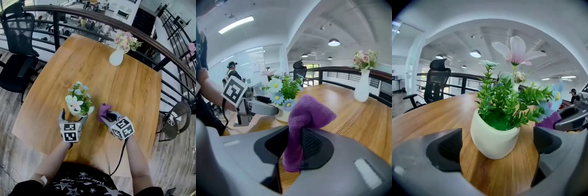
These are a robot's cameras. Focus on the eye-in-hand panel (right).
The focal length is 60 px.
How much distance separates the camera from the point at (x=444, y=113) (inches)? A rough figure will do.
Roughly 8 in.

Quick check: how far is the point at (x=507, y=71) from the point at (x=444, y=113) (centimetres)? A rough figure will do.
Roughly 606 cm.

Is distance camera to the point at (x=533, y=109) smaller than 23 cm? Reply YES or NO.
NO.

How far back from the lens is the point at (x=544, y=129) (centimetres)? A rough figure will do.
Roughly 7 cm.

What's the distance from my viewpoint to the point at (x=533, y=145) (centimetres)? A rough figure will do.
Roughly 12 cm.

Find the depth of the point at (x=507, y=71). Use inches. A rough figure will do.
Roughly 208 in.

